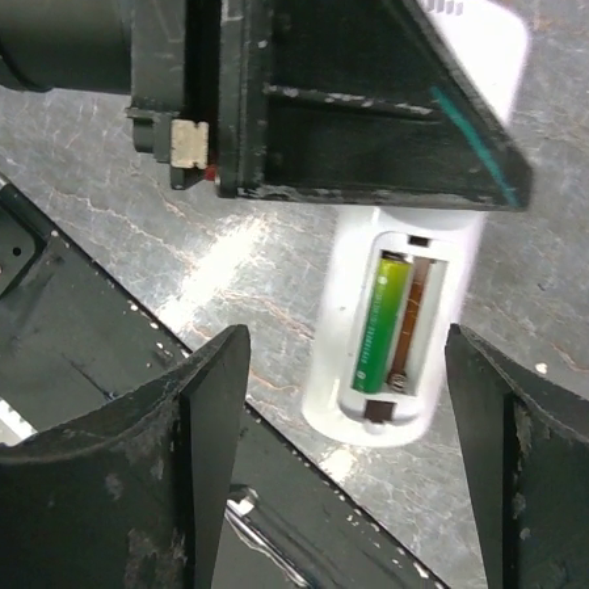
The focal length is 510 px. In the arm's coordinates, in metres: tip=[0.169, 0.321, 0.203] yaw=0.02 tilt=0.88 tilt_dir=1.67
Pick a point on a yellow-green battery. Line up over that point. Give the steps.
Yellow-green battery: pixel (391, 274)
Spot straight below the gripper: (347, 334)
Error right in the picture ≈ 0.013 m
Error up in the picture ≈ 0.018 m
Picture right, in the arm's axes = (cos(yaw), sin(yaw)) = (cos(0.02), sin(0.02)) = (1.000, 0.020)
Picture up, in the arm's axes = (-sin(yaw), cos(yaw)) = (-0.020, 1.000)
Move = error right × picture right + error up × picture up = 0.013 × (1.000, 0.020) + 0.018 × (-0.020, 1.000) = (0.013, 0.018) m
Target = tip + move = (0.169, 0.321) + (0.013, 0.018) = (0.182, 0.339) m
Length of the move = √(0.013² + 0.018²) = 0.022 m
Lined up before the move (within 0.02 m)? 0.022 ≥ 0.02, so no
